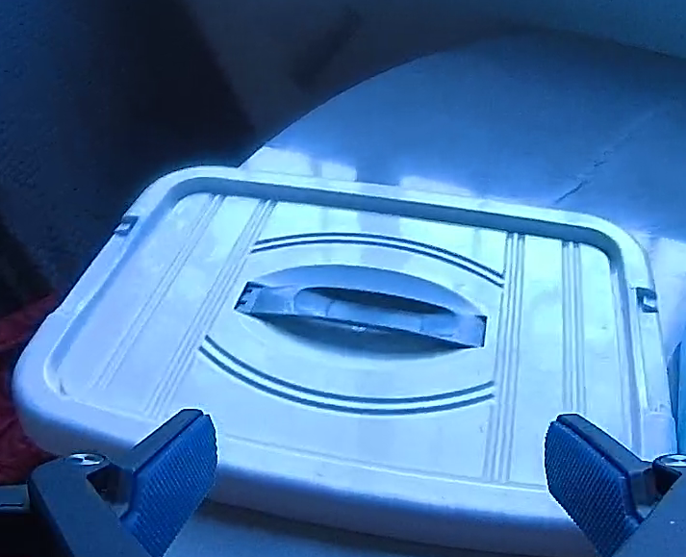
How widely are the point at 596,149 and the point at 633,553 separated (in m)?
0.521

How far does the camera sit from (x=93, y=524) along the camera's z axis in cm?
8.2

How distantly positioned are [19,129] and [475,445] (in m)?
0.582

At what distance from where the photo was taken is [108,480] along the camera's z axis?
0.101m

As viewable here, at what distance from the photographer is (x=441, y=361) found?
345 mm

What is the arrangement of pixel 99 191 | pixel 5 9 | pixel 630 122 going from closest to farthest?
pixel 630 122 < pixel 5 9 < pixel 99 191

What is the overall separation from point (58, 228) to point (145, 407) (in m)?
0.462

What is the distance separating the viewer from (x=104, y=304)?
0.373m

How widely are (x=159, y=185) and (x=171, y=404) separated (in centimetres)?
18.1

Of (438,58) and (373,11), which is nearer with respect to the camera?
(438,58)

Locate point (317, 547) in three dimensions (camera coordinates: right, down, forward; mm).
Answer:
(-12, 111, 283)

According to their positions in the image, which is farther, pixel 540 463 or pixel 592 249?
pixel 592 249

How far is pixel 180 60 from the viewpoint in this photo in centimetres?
89.9

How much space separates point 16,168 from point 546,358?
0.561 metres

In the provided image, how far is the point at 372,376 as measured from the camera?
338 mm

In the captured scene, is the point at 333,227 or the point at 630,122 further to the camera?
the point at 630,122

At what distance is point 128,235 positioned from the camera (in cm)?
41.9

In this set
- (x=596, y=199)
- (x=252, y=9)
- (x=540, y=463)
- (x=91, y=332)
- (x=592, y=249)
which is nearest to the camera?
(x=540, y=463)

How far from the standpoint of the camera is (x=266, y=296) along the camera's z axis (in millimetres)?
381

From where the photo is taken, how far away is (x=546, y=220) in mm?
424

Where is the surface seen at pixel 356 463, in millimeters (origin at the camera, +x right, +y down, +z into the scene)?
(5, 77, 296)

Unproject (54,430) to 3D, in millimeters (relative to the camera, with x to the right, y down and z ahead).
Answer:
(-131, 69, 304)

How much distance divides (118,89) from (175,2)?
0.175 meters
